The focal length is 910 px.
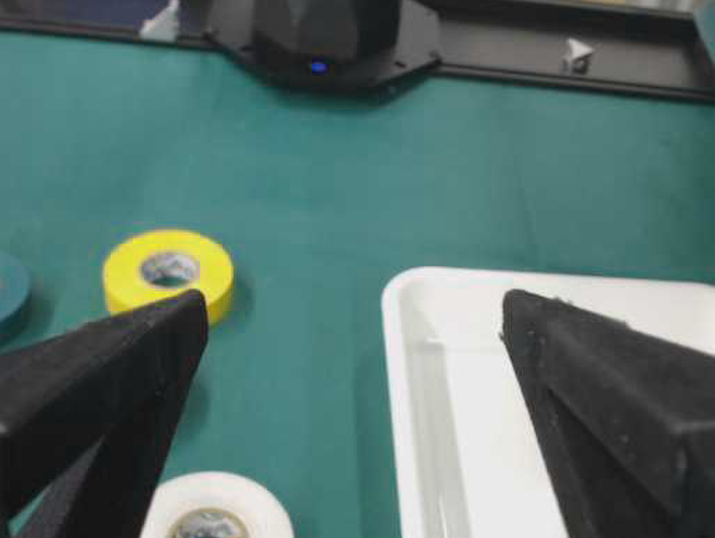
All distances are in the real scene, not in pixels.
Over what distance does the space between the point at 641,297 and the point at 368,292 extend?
160 mm

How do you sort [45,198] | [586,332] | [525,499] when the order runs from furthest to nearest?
[45,198], [525,499], [586,332]

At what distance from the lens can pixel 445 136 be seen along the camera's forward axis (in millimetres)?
703

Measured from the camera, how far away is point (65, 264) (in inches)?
21.46

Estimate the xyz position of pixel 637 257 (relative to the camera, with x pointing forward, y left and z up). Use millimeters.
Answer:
(609, -189, 8)

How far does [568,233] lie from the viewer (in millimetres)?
621

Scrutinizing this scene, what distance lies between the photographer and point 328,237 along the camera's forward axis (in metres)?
0.591

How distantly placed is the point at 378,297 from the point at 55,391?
0.451 m

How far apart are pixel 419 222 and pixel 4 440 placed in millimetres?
532

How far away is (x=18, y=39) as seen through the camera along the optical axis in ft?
2.470

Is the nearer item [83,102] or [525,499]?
[525,499]

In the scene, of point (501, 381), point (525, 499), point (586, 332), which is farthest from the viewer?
point (501, 381)

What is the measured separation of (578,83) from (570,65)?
0.026 metres

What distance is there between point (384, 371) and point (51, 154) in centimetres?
29.4

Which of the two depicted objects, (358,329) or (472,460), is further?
(358,329)

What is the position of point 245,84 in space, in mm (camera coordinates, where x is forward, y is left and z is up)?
(732, 90, 148)

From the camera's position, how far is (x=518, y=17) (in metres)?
0.877

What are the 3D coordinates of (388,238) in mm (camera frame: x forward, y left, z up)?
(596, -20, 20)

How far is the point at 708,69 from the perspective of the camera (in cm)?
83.8

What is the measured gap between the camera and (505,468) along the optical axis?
456 mm

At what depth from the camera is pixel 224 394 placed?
0.478m

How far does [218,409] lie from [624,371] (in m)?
0.385

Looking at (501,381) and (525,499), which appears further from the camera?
(501,381)
